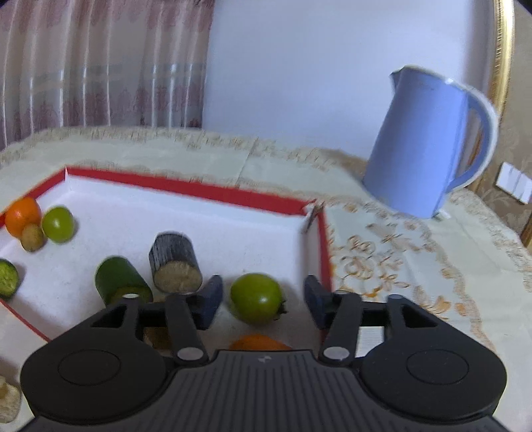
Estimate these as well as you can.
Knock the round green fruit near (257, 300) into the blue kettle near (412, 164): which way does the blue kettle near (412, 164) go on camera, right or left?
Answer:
right
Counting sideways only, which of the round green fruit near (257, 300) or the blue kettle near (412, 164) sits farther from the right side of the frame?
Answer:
the round green fruit
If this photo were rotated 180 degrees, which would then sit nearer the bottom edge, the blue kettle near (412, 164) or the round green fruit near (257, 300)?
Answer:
the blue kettle
